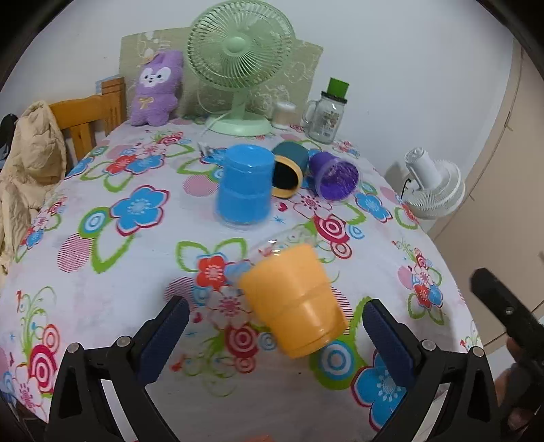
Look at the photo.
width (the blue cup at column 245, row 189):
5.8 cm
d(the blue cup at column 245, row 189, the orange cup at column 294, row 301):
12.6 cm
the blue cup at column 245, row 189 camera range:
20.6 cm
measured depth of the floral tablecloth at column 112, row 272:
16.2 cm
